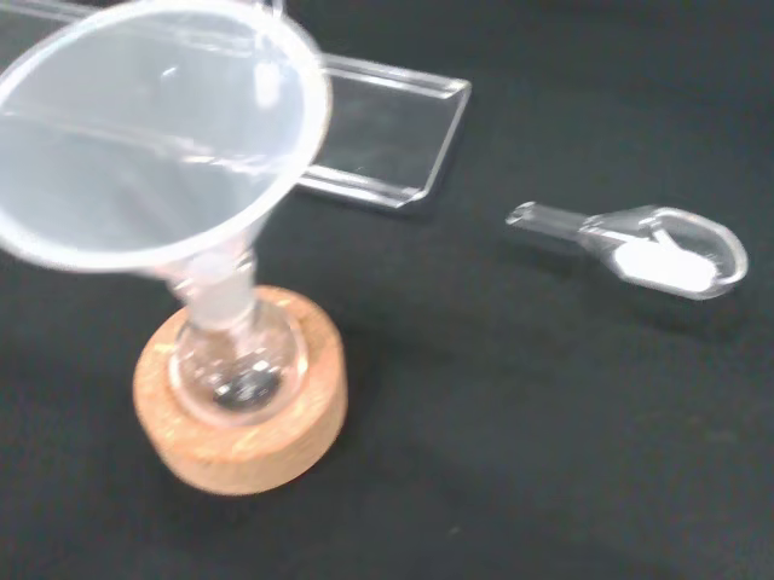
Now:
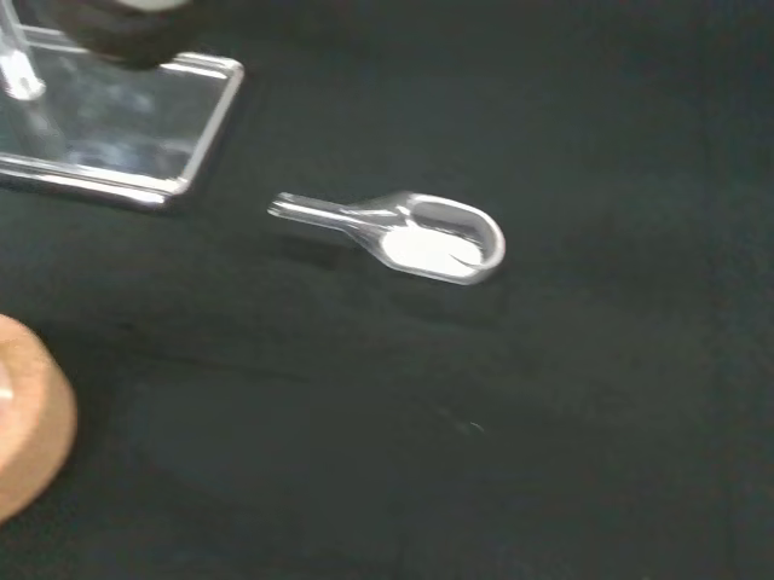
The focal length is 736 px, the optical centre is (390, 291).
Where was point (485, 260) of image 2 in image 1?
[723, 276]
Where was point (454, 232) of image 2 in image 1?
[690, 247]
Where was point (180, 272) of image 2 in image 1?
[427, 271]
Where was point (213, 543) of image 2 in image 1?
[482, 516]
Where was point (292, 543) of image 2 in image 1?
[554, 523]
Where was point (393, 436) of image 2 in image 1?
[642, 436]
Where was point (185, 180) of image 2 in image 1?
[426, 188]
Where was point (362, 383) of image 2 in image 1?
[606, 384]
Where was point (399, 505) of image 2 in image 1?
[654, 500]
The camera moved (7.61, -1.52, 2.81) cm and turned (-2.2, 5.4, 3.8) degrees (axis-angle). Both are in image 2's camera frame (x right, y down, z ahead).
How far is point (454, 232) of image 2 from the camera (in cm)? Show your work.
In image 1: (690, 247)
Lens distortion: small
Corrected for the turn = (690, 247) rotated by (2.2, -5.4, -3.8) degrees = (608, 203)
Shift in x = 608 - 454 = 154 px
Pixels from centre = 608 - 390 = 218 px
Depth = (focal length * move right - pixels from centre * move ahead) / shift = (736 * 7.61 - 218 * 2.81) / 154 = (5600.96 - 612.58) / 154 = 4988.38 / 154 = 32.4 cm
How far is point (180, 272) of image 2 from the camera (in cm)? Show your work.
In image 1: (427, 271)
Lens distortion: small
Corrected for the turn = (427, 271) rotated by (2.2, -5.4, -3.8) degrees = (355, 243)
Shift in x = 355 - 180 = 175 px
Pixels from centre = 355 - 390 = -35 px
Depth = (focal length * move right - pixels from centre * move ahead) / shift = (736 * 7.61 - (-35) * 2.81) / 175 = (5600.96 - (-98.35)) / 175 = 5699.31 / 175 = 32.6 cm
